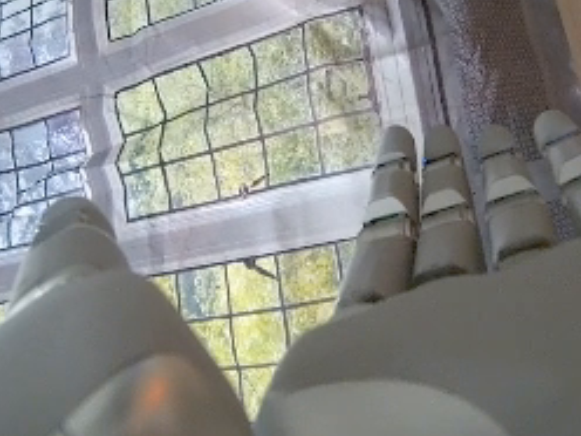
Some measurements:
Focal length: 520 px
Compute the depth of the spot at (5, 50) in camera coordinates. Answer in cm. Approx. 77.7 cm.
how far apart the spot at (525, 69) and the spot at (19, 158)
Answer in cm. Approx. 68.3 cm.
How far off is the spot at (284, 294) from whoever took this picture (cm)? Approx. 58.0 cm.
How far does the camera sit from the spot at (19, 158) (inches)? Approx. 30.8 in.
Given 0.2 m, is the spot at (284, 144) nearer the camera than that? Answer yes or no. No.
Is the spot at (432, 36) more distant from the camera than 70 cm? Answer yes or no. No.
